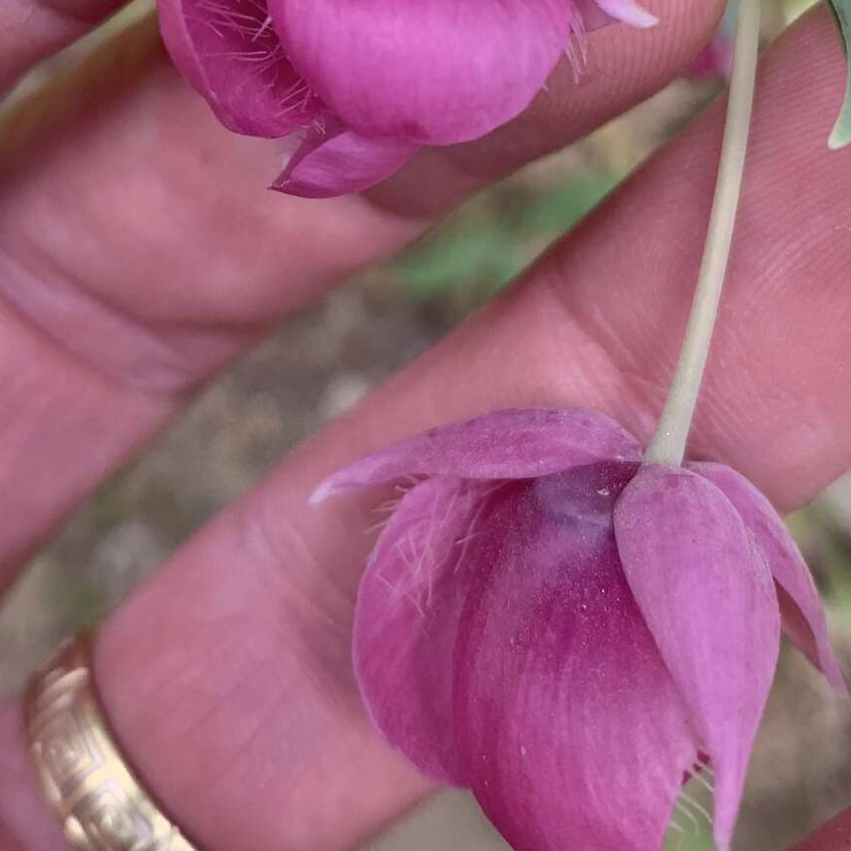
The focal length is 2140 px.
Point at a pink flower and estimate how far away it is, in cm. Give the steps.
Pixel: (573, 631)
Opposite edges: (408, 440), (735, 816)
Apparent span = √((735 - 408)² + (816 - 440)²) = 498 px
Physical span ≈ 2.5 cm
Distance = focal length · physical span / apparent span = 2140 · 2.5 / 498 = 10.7 cm
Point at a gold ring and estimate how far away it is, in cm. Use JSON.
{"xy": [136, 822], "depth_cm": 14.4}
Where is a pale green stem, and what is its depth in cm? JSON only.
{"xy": [729, 177], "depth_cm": 12.0}
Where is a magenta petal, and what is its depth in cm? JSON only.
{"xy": [567, 691], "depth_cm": 10.5}
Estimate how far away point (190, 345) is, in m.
0.160
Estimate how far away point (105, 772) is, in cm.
14.6
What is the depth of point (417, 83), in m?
0.101
